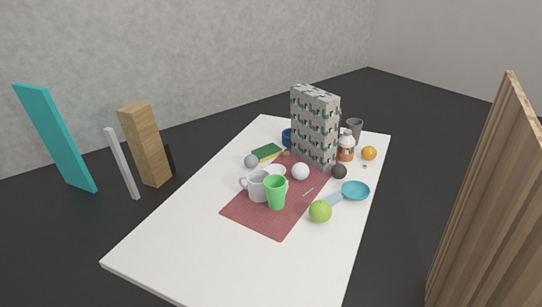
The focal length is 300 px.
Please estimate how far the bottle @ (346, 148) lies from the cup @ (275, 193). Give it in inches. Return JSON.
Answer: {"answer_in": 13.7}
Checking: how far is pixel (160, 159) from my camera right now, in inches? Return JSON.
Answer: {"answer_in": 95.0}
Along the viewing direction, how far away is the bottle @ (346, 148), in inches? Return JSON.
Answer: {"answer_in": 42.7}
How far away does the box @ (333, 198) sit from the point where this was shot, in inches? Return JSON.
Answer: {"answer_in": 37.4}
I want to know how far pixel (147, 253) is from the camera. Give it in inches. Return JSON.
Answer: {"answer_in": 33.0}
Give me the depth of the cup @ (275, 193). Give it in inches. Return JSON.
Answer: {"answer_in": 35.4}
